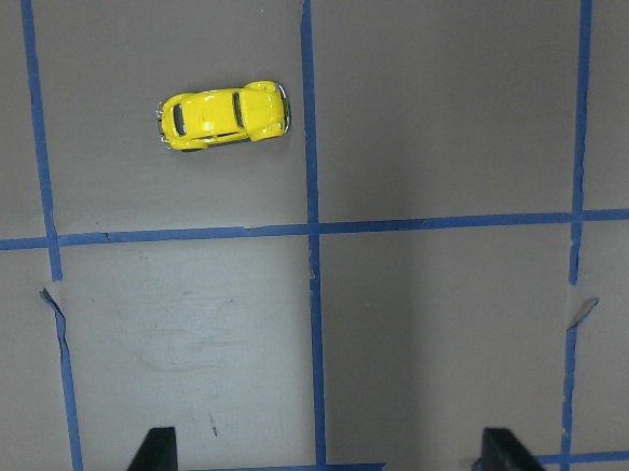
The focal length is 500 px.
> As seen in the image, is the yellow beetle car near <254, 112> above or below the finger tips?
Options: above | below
above
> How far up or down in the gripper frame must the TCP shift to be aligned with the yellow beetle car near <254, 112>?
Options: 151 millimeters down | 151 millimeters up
151 millimeters up
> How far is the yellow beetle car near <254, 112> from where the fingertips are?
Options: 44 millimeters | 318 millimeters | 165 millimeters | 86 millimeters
318 millimeters
